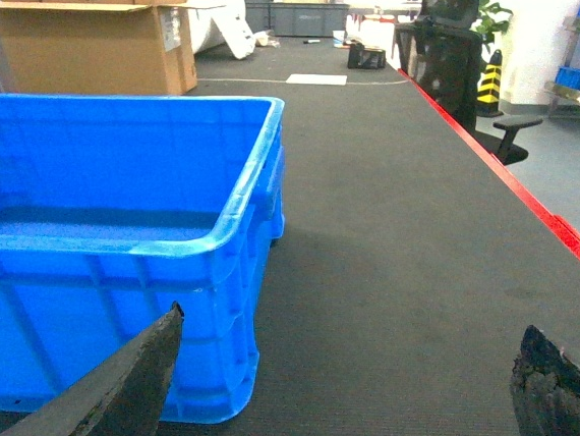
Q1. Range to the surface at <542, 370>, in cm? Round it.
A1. 9 cm

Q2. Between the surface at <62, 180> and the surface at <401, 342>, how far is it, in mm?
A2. 486 mm

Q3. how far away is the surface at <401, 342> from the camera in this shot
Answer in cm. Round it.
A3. 38 cm

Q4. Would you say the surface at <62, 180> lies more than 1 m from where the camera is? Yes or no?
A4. No

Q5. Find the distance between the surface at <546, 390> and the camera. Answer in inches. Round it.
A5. 3 in

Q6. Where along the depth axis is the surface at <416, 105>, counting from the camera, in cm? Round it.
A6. 116 cm

